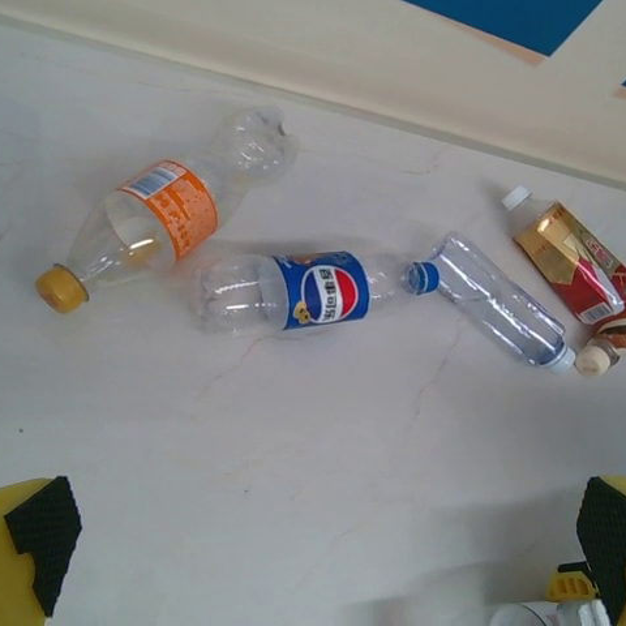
how much to nudge the hand left or right for the Pepsi-labelled bottle at pixel (258, 294)
Options: right by 4.8 cm | left by 4.8 cm
left by 4.8 cm
The Pepsi-labelled bottle at pixel (258, 294) — how far ahead of the fingertips along the approach axis?
Options: 53.9 cm | 16.3 cm | 29.7 cm | 97.9 cm
29.7 cm
